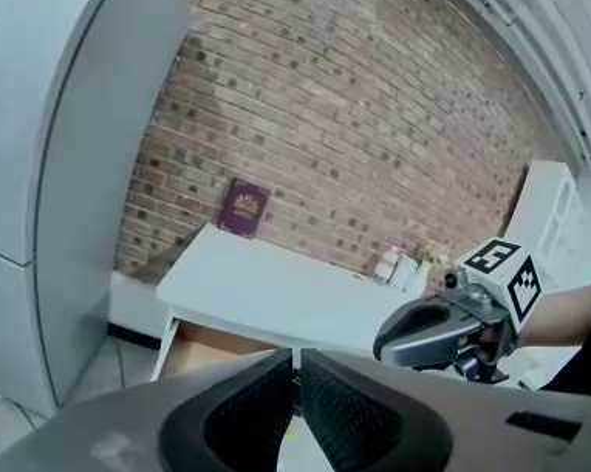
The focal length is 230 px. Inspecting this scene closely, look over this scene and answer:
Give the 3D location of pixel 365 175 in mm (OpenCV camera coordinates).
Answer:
(331, -285, 1062)

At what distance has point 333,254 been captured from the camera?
1.146m

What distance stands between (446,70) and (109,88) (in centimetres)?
148.3

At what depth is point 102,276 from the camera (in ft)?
2.594

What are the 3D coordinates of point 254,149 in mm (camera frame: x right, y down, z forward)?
(-169, -360, 928)

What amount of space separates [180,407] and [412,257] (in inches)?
53.83

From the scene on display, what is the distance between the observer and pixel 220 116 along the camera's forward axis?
2.831ft

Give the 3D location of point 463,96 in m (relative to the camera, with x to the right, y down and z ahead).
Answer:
(0.944, -0.785, 1.045)

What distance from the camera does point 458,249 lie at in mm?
1332

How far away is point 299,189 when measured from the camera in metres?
1.016

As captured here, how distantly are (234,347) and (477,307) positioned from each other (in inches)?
24.12

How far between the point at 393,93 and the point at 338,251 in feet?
2.675

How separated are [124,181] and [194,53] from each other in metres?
0.584

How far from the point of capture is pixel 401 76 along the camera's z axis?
953 millimetres

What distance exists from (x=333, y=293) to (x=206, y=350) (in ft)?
1.522

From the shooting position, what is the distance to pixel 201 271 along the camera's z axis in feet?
1.891

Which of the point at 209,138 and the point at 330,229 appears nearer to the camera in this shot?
the point at 209,138

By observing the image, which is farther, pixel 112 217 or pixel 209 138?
pixel 209 138

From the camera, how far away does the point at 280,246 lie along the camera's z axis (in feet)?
3.527

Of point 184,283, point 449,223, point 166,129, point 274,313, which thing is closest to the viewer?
point 184,283

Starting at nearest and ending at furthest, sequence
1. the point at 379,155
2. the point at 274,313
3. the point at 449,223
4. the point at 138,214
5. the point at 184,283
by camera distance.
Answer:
the point at 184,283
the point at 274,313
the point at 138,214
the point at 379,155
the point at 449,223

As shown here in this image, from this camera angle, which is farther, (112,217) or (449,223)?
(449,223)

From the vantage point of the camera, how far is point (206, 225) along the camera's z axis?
37.38 inches
